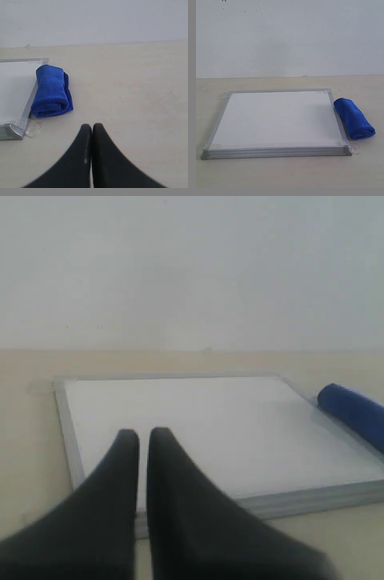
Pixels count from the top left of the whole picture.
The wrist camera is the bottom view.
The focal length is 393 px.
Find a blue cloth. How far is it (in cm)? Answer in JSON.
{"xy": [363, 416], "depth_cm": 55.4}
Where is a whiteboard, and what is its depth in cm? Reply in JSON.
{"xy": [211, 428], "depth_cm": 53.1}
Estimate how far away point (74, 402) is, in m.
0.547
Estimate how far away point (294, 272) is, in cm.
70.6
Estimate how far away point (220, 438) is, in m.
0.513
